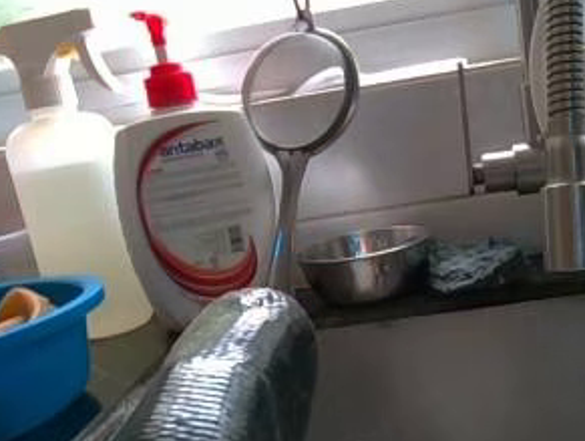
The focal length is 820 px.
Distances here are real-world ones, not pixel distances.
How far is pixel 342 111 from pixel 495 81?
3.81 inches

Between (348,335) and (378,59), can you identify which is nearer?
(348,335)

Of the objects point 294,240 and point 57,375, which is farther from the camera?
point 294,240

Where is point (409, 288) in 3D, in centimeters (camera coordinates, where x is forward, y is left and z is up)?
(49.2, -7.3, -4.2)

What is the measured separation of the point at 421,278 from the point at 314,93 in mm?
136

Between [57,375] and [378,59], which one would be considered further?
[378,59]

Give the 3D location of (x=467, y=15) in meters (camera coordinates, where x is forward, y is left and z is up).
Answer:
(0.600, -0.132, 0.154)

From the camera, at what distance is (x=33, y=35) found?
547 millimetres

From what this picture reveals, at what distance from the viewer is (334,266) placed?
48.9 cm

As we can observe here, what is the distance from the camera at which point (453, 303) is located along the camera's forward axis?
47.3cm

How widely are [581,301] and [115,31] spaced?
0.336m

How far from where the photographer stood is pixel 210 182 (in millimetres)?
499

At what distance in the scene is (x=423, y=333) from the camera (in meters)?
0.486

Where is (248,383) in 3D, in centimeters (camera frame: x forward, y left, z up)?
(7.4, 0.4, -1.5)

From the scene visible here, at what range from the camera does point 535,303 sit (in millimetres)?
466

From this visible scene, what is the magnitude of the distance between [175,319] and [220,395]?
450 millimetres

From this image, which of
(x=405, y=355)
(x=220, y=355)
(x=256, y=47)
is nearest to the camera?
(x=220, y=355)

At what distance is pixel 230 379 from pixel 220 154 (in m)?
0.431

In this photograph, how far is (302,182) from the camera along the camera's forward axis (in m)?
0.544

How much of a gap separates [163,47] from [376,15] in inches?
7.03

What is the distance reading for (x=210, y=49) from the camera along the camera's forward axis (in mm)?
551

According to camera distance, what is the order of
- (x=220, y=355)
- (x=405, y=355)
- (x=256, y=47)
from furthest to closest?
1. (x=256, y=47)
2. (x=405, y=355)
3. (x=220, y=355)

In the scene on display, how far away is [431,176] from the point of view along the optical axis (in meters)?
0.529
